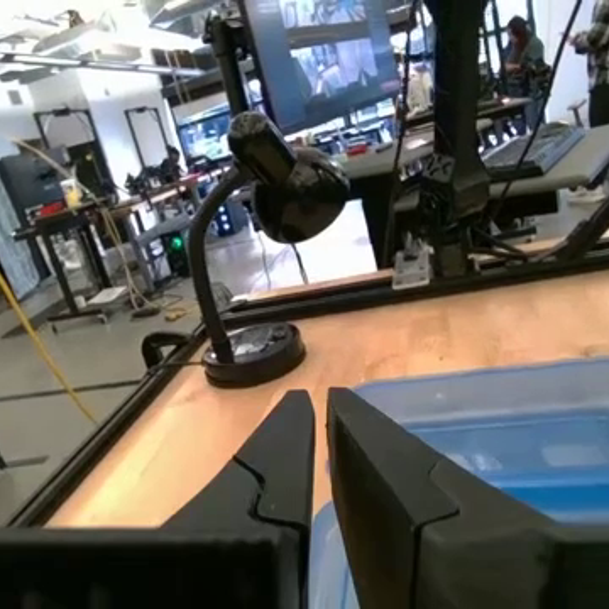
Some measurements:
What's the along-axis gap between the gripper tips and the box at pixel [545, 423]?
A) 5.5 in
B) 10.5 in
B
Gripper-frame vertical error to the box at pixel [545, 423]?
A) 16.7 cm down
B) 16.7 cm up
A
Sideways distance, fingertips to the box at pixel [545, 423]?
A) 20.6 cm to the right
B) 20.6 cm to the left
A
